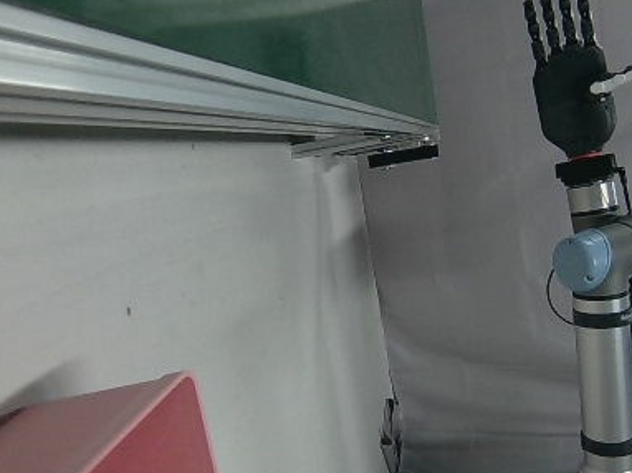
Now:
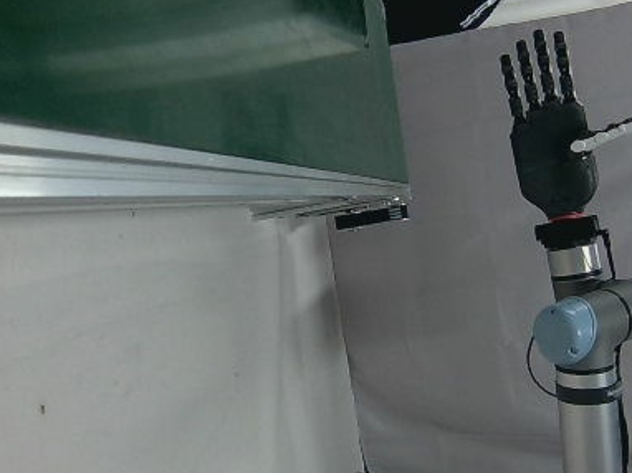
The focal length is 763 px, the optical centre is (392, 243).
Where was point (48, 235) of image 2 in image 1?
[127, 162]
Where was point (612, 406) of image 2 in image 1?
[626, 330]
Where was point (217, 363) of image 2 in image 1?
[265, 285]
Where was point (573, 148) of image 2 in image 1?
[592, 89]
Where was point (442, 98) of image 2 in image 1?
[469, 42]
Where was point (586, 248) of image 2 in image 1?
[603, 185]
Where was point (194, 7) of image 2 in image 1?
out of view
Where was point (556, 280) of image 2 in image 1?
[575, 215]
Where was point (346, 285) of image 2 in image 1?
[376, 223]
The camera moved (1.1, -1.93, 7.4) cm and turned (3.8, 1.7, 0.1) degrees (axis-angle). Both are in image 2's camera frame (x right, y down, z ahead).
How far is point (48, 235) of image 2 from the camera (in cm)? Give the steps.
Match in image 1: (127, 162)
Lens distortion: small
Without the rotation = (127, 162) rotated by (-3.8, -1.7, -0.1) degrees = (103, 213)
Disparity in x = 103 - 48 = 55 px
Pixels from centre = 103 - 392 = -289 px
Depth = (focal length * move right - pixels from centre * move ahead) / disparity = (763 * 1.1 - (-289) * 7.4) / 55 = (839.3 - (-2138.6)) / 55 = 2977.9 / 55 = 54.1 cm
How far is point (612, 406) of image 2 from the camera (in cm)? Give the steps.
Match in image 1: (626, 330)
Lens distortion: small
Without the rotation = (626, 330) rotated by (-3.8, -1.7, -0.1) degrees = (604, 380)
Disparity in y = 380 - 406 = -26 px
Pixels from centre = 380 - 243 = 137 px
Depth = (focal length * move down - pixels from centre * move ahead) / disparity = (763 * (-1.93) - 137 * 7.4) / (-26) = (-1472.59 - 1013.8) / (-26) = -2486.39 / (-26) = 95.6 cm
